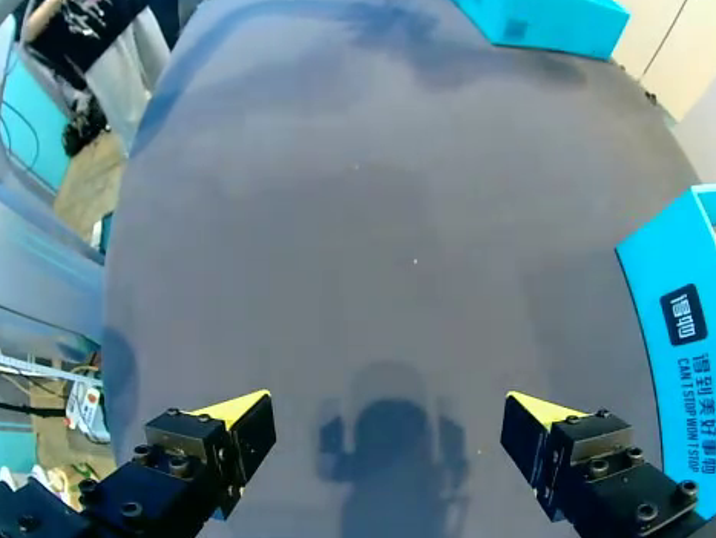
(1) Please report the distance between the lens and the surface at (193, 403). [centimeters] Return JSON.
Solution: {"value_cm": 27.8}
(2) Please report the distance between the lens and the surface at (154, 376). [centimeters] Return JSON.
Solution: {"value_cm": 29.1}
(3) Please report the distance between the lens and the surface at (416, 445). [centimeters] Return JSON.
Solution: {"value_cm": 25.0}
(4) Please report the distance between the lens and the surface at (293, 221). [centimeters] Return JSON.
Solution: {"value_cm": 33.6}
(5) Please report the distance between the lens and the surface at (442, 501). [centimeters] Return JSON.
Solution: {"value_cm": 22.8}
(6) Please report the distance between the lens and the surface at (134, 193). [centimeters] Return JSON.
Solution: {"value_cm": 38.3}
